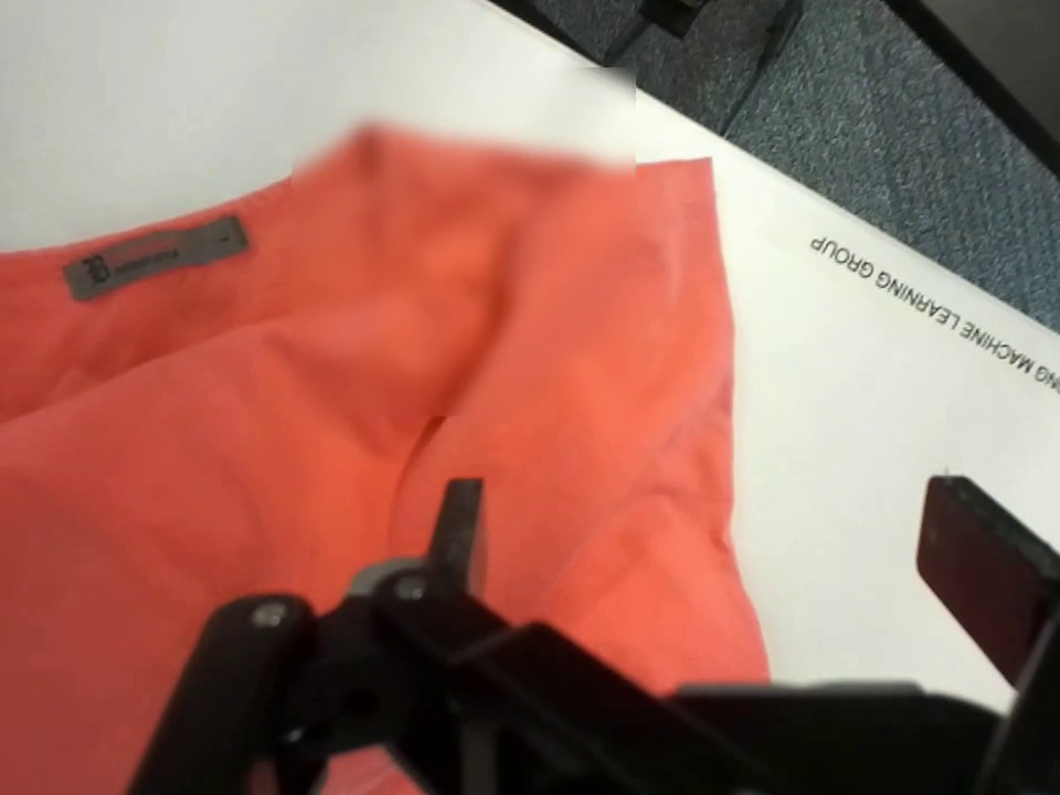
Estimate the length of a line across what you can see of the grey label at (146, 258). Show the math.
True span ≈ 6.5 cm
Edge pixels: (66, 283), (244, 228)
Span in pixels = √((244 - 66)² + (283 - 228)²) = 186 px
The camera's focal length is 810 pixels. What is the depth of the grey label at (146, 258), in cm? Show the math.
Depth = focal length × true span / span in pixels = 810 × 6.5 / 186 = 28.3 cm
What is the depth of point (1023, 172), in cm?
111.7
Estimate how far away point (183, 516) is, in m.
0.294
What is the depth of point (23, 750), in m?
0.291
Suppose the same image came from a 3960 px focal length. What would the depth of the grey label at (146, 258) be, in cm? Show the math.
Depth = focal length × true span / span in pixels = 3960 × 6.5 / 186 = 138.4 cm
